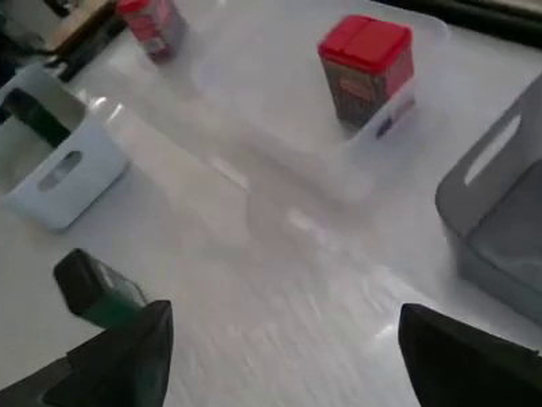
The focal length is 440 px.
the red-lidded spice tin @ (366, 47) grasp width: 7.5 cm.
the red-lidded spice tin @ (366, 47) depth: 32.6 cm.
